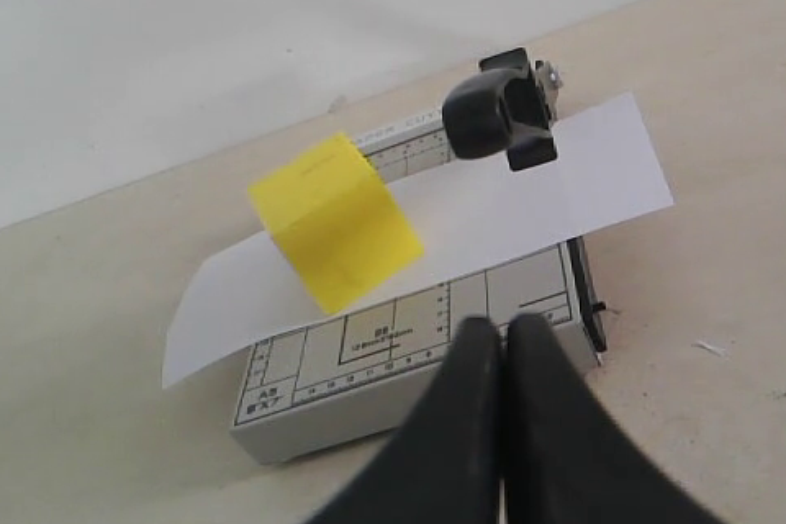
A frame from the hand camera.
(1) the cube located at <333, 218> how wide
Reply in plain English.
Solution: Best guess: 6.0 cm.
(2) How far away from the viewer does the paper located at <526, 200> sit? Reply in plain English.
Solution: Estimated at 43.9 cm.
(3) Camera-to-cube located at <333, 218> range? Reply in plain English.
Solution: Roughly 40.2 cm from the viewpoint.
(4) How far are the paper located at <526, 200> and the cube located at <333, 218> from each other? Reply in plain English.
Solution: About 10.4 cm.
